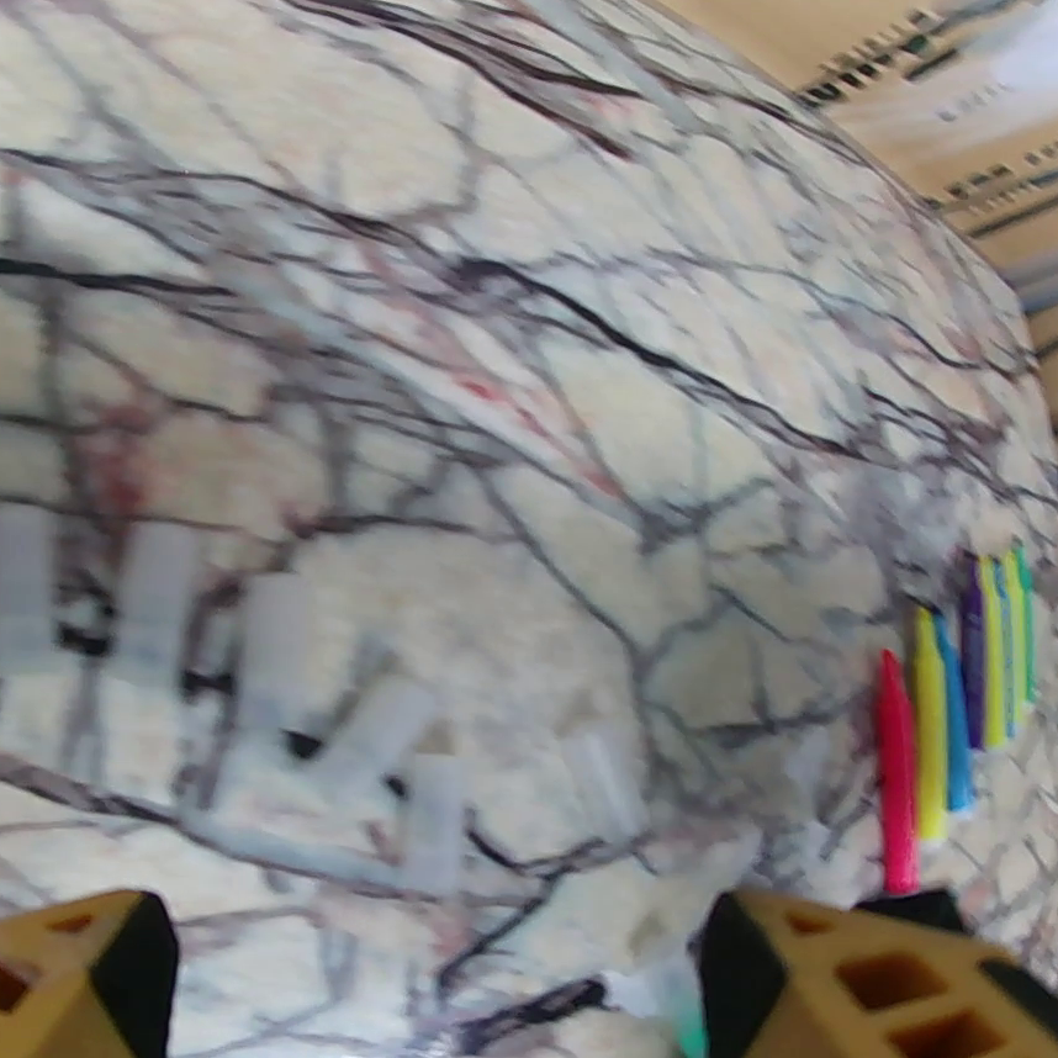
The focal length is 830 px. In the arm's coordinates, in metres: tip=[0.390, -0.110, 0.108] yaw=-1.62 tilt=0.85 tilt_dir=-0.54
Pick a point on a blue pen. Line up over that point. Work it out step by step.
Blue pen: pixel (961, 762)
Spot straight below the gripper: (192, 824)
Offset right in the picture ≈ 0.384 m
Offset up in the picture ≈ -0.012 m (measured in the arm's xy plane; from this camera angle, the point appears above the landing spot)
Picture right, in the arm's axes = (cos(yaw), sin(yaw)) = (cos(-1.62), sin(-1.62)) = (-0.049, -0.999)
Picture up, in the arm's axes = (-sin(yaw), cos(yaw)) = (0.999, -0.049)
Move = offset right × picture right + offset up × picture up = 0.384 × (-0.049, -0.999) + (-0.012) × (0.999, -0.049) = (-0.031, -0.383) m
New position = tip + move = (0.390, -0.110) + (-0.031, -0.383) = (0.359, -0.493) m
Length of the move = √((-0.031)² + (-0.383)²) = 0.384 m
Lined up before the move (within 0.02 m)? 0.384 ≥ 0.02, so no
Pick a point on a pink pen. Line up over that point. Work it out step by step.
Pink pen: pixel (894, 719)
Spot straight below the gripper: (192, 824)
Offset right in the picture ≈ 0.302 m
Offset up in the picture ≈ 0.017 m
Picture right, in the arm's axes = (cos(yaw), sin(yaw)) = (cos(-1.62), sin(-1.62)) = (-0.049, -0.999)
Picture up, in the arm's axes = (-sin(yaw), cos(yaw)) = (0.999, -0.049)
Move = offset right × picture right + offset up × picture up = 0.302 × (-0.049, -0.999) + 0.017 × (0.999, -0.049) = (0.002, -0.303) m
New position = tip + move = (0.390, -0.110) + (0.002, -0.303) = (0.392, -0.413) m
Length of the move = √(0.002² + (-0.303)²) = 0.303 m
Lined up before the move (within 0.02 m)? 0.303 ≥ 0.02, so no
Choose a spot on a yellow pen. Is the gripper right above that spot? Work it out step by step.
Yellow pen: pixel (927, 657)
Spot straight below the gripper: (192, 824)
Offset right in the picture ≈ 0.344 m
Offset up in the picture ≈ 0.045 m
Picture right, in the arm's axes = (cos(yaw), sin(yaw)) = (cos(-1.62), sin(-1.62)) = (-0.049, -0.999)
Picture up, in the arm's axes = (-sin(yaw), cos(yaw)) = (0.999, -0.049)
Move = offset right × picture right + offset up × picture up = 0.344 × (-0.049, -0.999) + 0.045 × (0.999, -0.049) = (0.028, -0.346) m
New position = tip + move = (0.390, -0.110) + (0.028, -0.346) = (0.418, -0.456) m
Length of the move = √(0.028² + (-0.346)²) = 0.347 m
Lined up (within 0.02 m)? 0.347 ≥ 0.02, so no
